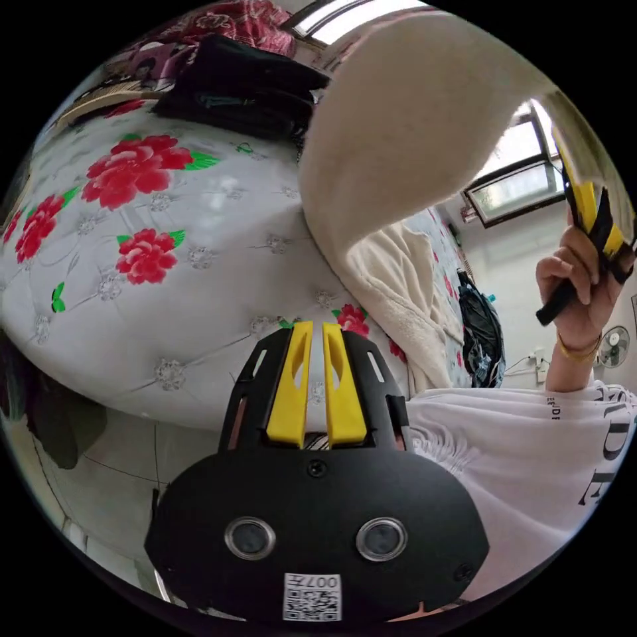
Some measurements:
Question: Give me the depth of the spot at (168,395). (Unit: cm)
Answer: approximately 13.2 centimeters

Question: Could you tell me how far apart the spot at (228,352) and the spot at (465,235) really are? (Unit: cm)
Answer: approximately 274.7 centimeters

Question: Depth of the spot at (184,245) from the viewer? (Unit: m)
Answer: approximately 0.165 meters

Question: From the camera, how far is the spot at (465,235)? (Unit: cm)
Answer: approximately 177.3 centimeters

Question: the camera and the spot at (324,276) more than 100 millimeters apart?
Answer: yes

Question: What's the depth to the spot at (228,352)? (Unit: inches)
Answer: approximately 7.1 inches

